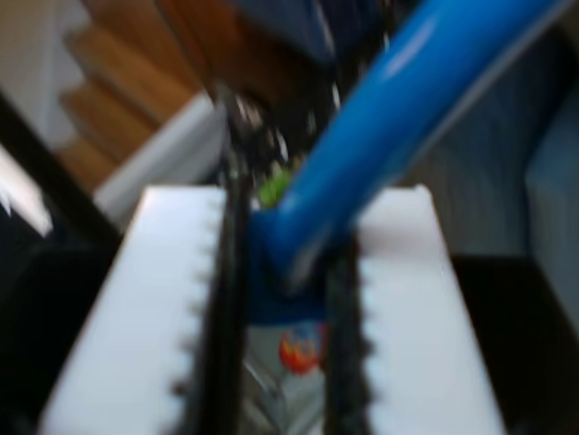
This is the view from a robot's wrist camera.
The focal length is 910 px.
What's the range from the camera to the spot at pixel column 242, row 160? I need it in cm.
51.3 cm
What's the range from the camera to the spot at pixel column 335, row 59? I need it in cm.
51.6 cm
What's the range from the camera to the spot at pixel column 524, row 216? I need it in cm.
120.3 cm
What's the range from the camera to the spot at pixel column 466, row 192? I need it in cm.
113.7 cm
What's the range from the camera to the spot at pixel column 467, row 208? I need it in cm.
115.7 cm
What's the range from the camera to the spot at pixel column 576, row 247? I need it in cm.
126.4 cm
